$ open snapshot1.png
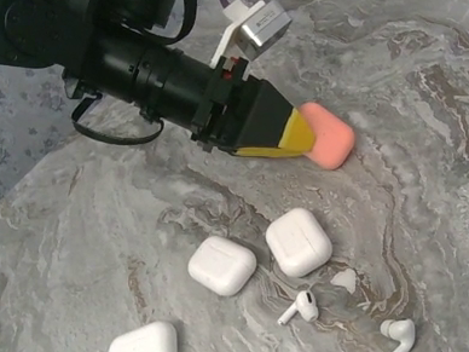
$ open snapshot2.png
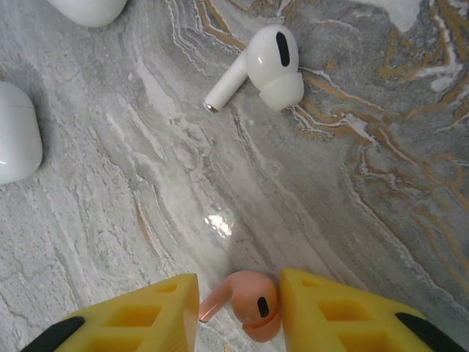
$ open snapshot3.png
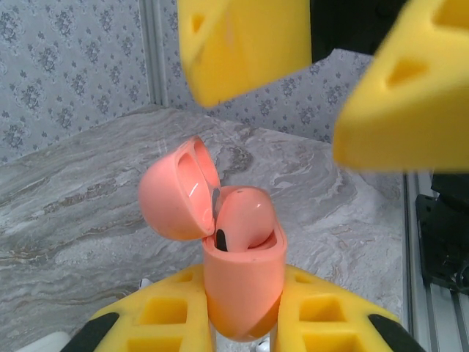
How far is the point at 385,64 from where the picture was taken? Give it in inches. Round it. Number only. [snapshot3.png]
2
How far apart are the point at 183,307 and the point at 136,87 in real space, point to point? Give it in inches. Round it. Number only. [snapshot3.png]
35
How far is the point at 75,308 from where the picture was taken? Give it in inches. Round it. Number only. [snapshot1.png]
18
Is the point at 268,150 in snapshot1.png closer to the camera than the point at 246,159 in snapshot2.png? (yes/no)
No
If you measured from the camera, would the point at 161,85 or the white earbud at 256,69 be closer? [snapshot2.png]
white earbud at 256,69
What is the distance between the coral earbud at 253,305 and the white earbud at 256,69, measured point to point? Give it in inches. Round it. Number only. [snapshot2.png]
3
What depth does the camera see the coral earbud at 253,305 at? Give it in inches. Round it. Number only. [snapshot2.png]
3
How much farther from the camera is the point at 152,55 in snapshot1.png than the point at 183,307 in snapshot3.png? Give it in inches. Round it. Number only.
12
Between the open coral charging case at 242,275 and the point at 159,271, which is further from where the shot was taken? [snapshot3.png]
point at 159,271
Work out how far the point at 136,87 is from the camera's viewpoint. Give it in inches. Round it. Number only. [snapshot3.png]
34
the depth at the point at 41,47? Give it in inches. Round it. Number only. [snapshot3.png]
23
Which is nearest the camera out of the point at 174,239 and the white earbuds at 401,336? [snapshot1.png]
white earbuds at 401,336
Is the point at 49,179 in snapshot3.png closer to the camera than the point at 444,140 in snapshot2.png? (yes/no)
No
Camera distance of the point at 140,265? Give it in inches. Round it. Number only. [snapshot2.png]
5
